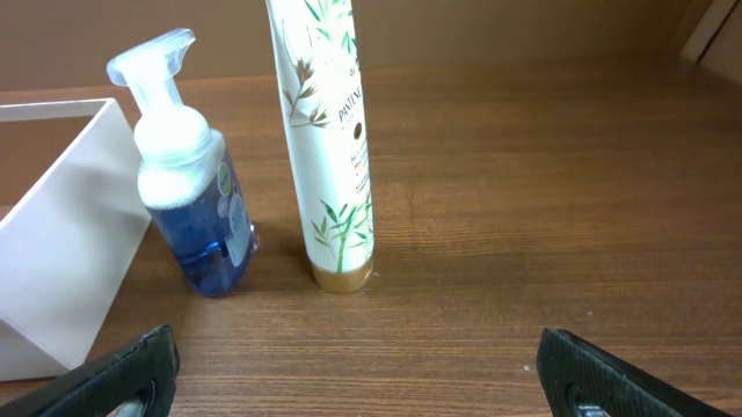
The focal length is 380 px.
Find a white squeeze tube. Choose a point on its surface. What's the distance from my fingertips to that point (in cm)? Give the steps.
Where the fingertips would meet: at (366, 345), depth ~ 9.5 cm
White squeeze tube: at (315, 52), depth ~ 17.2 cm
Ahead = object depth - fingertip depth = 17.2 - 9.5 = 7.7 cm
Right of the fingertips ~ -2.4 cm
Down from the fingertips ~ -10.6 cm
Total distance = sqrt(ahead**2 + right**2 + down**2) = sqrt(7.7**2 + (-2.4)**2 + (-10.6)**2) = 13.3 cm
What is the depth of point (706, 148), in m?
0.41
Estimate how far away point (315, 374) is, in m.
0.24
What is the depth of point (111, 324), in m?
0.27
